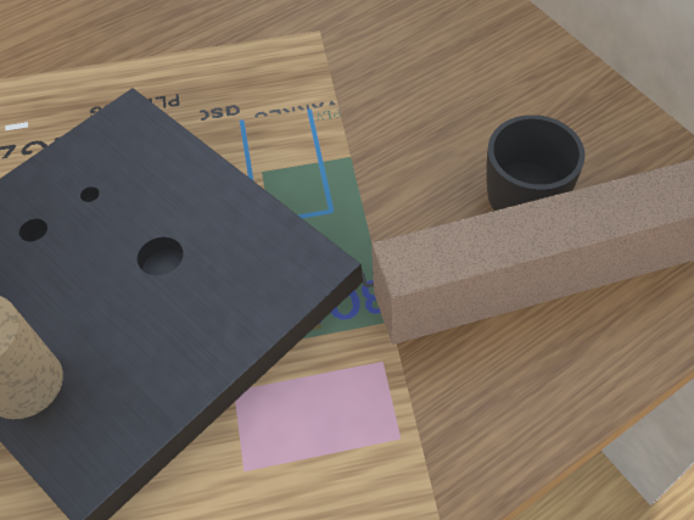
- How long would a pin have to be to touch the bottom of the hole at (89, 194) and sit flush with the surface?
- 0.8 cm
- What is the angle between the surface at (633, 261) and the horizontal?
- 90 deg
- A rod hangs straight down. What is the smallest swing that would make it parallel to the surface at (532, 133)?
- 4 deg
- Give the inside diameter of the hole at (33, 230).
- 1.7 cm
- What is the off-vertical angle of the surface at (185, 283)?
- 90 deg
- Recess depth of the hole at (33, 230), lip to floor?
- 1.2 cm
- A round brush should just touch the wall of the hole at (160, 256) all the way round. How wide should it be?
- 2.7 cm
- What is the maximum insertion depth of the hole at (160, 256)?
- 1.3 cm
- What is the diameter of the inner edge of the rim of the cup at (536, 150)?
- 5.2 cm
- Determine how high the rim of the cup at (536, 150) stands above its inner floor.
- 3.9 cm
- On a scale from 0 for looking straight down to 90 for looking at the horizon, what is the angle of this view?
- 33 deg
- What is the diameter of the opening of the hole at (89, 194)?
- 1.2 cm
